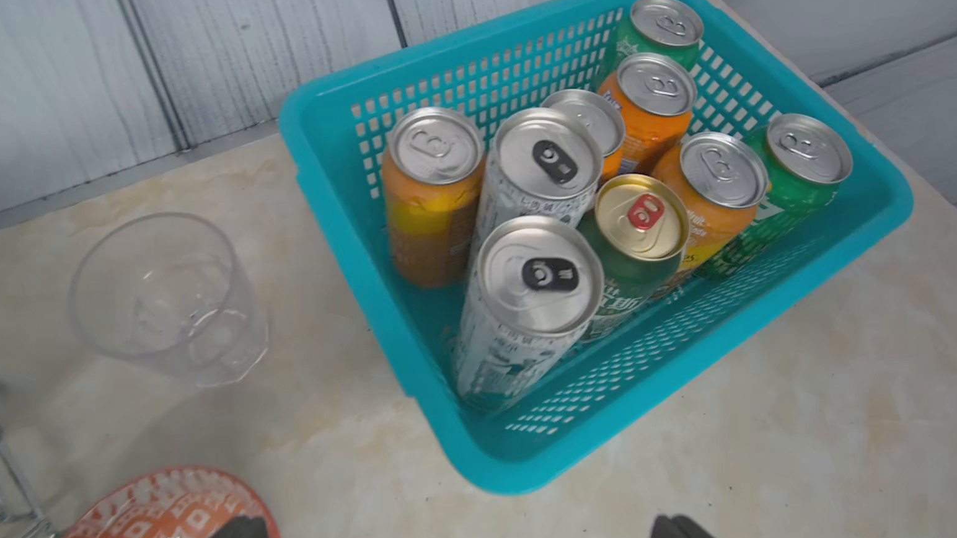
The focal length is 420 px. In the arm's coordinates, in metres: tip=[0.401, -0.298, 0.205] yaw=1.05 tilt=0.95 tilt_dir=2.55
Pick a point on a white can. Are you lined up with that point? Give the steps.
White can: pixel (533, 294)
Spot straight below the gripper: (419, 525)
Error right in the picture ≈ 0.041 m
Error up in the picture ≈ 0.080 m
Picture right, in the arm's axes = (cos(yaw), sin(yaw)) = (cos(1.05), sin(1.05)) = (0.498, 0.867)
Picture up, in the arm's axes = (-sin(yaw), cos(yaw)) = (-0.867, 0.498)
Move = error right * picture right + error up * picture up = 0.041 * (0.498, 0.867) + 0.080 * (-0.867, 0.498) = (-0.049, 0.075) m
New position = tip + move = (0.401, -0.298) + (-0.049, 0.075) = (0.352, -0.223) m
Distance to move = sqrt((-0.049)^2 + 0.075^2) = 0.090 m
Lined up (within 0.02 m)? 0.090 >= 0.02, so no
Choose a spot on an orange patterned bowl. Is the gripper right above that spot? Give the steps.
Orange patterned bowl: pixel (149, 524)
Spot straight below the gripper: (419, 525)
Error right in the picture ≈ -0.146 m
Error up in the picture ≈ 0.000 m
Picture right, in the arm's axes = (cos(yaw), sin(yaw)) = (cos(1.05), sin(1.05)) = (0.498, 0.867)
Picture up, in the arm's axes = (-sin(yaw), cos(yaw)) = (-0.867, 0.498)
Move = error right * picture right + error up * picture up = -0.146 * (0.498, 0.867) + 0.000 * (-0.867, 0.498) = (-0.073, -0.127) m
New position = tip + move = (0.401, -0.298) + (-0.073, -0.127) = (0.328, -0.425) m
Distance to move = sqrt((-0.073)^2 + (-0.127)^2) = 0.146 m
Lined up (within 0.02 m)? 0.146 >= 0.02, so no
